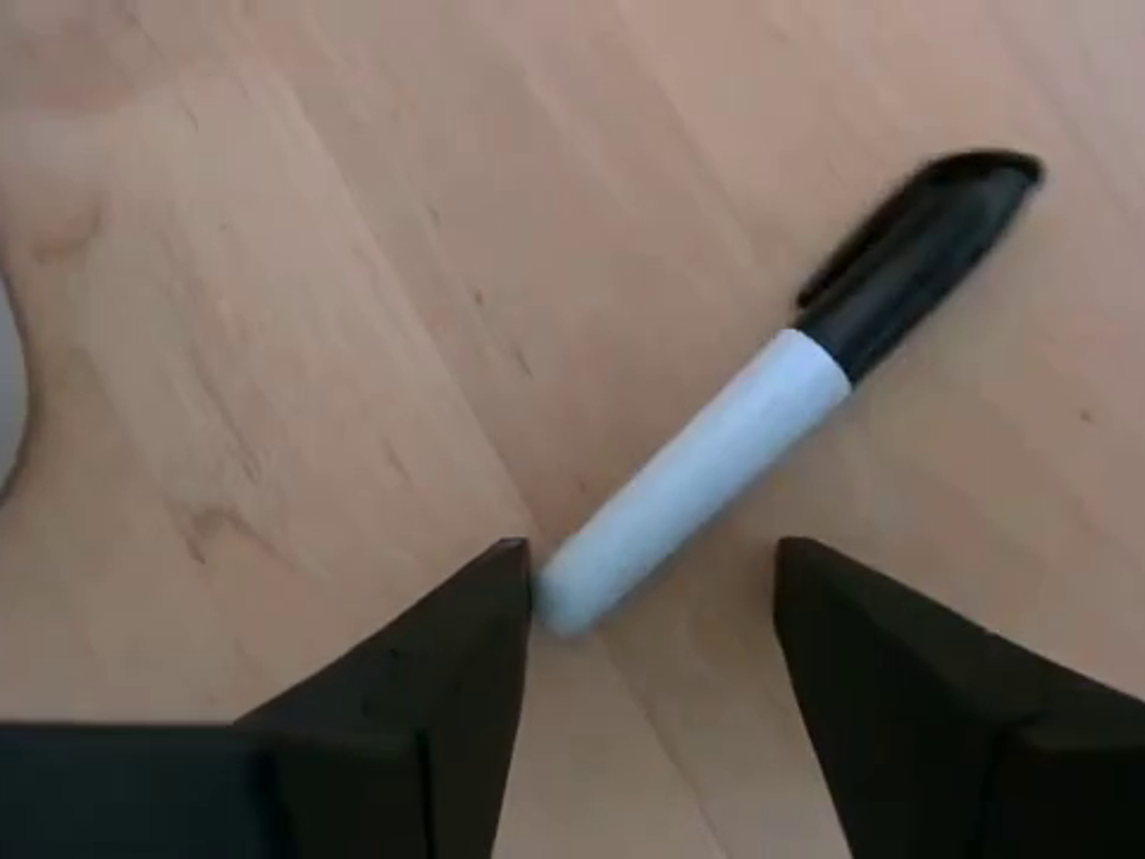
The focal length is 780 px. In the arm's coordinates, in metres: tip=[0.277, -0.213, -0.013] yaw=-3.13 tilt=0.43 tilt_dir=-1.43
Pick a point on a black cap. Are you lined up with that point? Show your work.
Black cap: at (914, 258)
Where the gripper would land: (648, 567)
Offset right in the picture ~ 0.032 m
Offset up in the picture ~ 0.040 m
Picture right, in the arm's axes = (cos(yaw), sin(yaw)) = (cos(-3.13), sin(-3.13)) = (-1.000, -0.012)
Picture up, in the arm's axes = (-sin(yaw), cos(yaw)) = (0.012, -1.000)
Move = offset right * picture right + offset up * picture up = 0.032 * (-1.000, -0.012) + 0.040 * (0.012, -1.000) = (-0.032, -0.040) m
Target = tip + move = (0.277, -0.213) + (-0.032, -0.040) = (0.245, -0.253) m
Length of the move = sqrt((-0.032)**2 + (-0.040)**2) = 0.051 m
Lined up (within 0.02 m)? 0.051 >= 0.02, so no
